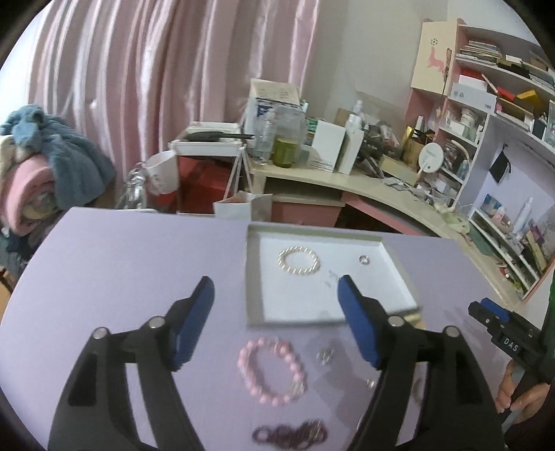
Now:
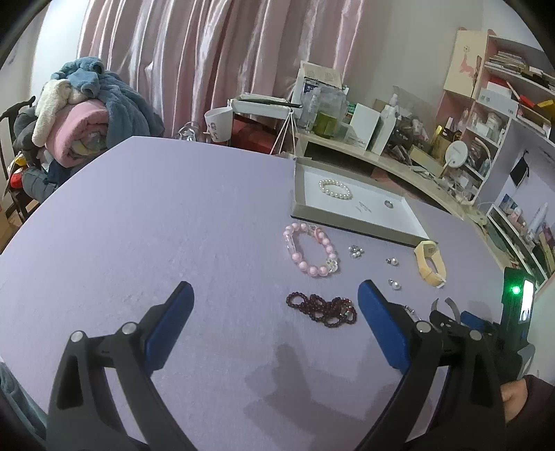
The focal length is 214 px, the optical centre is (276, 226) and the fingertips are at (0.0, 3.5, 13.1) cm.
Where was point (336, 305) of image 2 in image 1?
[304, 431]
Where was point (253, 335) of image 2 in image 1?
out of view
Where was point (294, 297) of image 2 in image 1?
[259, 432]
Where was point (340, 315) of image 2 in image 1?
[309, 438]
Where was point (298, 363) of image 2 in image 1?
out of view
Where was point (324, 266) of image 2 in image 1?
[289, 394]
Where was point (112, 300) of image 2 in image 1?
out of view
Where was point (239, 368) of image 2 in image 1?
out of view
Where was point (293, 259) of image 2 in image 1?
[252, 396]
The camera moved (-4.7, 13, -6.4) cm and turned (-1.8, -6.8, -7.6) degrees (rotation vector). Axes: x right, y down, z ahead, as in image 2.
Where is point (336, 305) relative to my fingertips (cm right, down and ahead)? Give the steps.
Same point in image 1: (304, 431)
Lens distortion: too large to triangulate
Depth ≈ 21.2 cm
Right of the camera ≈ 6.4 cm
Down from the camera ≈ 8.4 cm
From the fingertips = (right, down, depth) - fingertips = (6.4, 8.4, 21.2) - (0.0, 3.5, 13.1) = (6.4, 4.9, 8.1) cm
Between the fingers? no
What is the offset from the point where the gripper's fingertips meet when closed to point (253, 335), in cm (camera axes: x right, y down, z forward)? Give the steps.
Same point in image 1: out of view, so can't triangulate
Depth ≈ 17.5 cm
Right of the camera ≈ -2.1 cm
Down from the camera ≈ 9.8 cm
From the fingertips = (right, down, depth) - fingertips = (-2.1, 9.8, 17.5) - (0.0, 3.5, 13.1) = (-2.1, 6.3, 4.4) cm
Between the fingers? no
